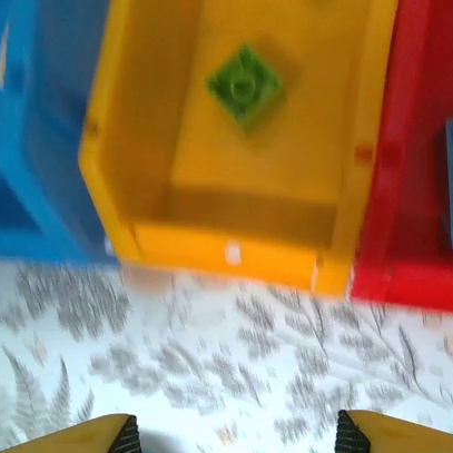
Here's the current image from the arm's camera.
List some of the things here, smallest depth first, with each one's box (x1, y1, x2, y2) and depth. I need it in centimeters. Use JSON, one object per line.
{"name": "green toy brick", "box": [207, 45, 284, 128], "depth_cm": 22.9}
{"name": "yellow plastic bin", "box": [80, 0, 397, 295], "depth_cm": 25.5}

